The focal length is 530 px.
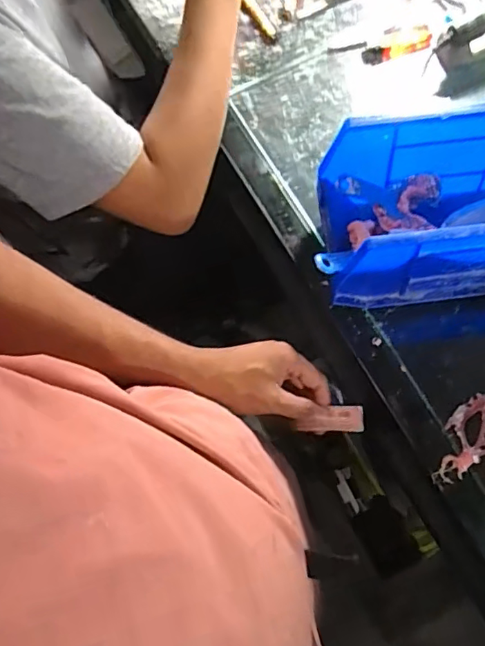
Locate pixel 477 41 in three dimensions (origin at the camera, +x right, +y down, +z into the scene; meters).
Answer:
(0.270, -0.316, 0.621)

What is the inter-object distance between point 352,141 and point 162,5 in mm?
376

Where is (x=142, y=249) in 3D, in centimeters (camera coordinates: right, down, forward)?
(-14.2, -10.4, 84.4)

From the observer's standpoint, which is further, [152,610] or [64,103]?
[64,103]

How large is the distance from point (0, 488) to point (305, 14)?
0.697m

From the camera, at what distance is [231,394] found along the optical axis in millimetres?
463

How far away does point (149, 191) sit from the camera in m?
0.564

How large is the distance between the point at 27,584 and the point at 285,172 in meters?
0.540

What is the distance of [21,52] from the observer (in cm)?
50.7

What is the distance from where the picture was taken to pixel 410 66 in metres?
0.657

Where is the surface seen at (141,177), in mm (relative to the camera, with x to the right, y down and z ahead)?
(-93, -135, 555)

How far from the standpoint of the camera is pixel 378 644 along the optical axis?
3.480 ft

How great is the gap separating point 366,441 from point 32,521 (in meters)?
0.623

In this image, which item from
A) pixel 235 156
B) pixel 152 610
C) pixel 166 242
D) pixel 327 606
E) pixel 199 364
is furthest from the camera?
pixel 327 606

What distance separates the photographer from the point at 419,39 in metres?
0.660

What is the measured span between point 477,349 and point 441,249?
19.9 centimetres

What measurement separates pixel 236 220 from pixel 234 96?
18.9cm

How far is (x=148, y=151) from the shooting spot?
563 mm

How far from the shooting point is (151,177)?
55.9 cm

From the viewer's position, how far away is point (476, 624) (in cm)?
97.7

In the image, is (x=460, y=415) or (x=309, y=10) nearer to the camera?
(x=460, y=415)

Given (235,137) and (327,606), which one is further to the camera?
(327,606)

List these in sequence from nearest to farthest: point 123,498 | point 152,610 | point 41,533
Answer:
1. point 41,533
2. point 152,610
3. point 123,498
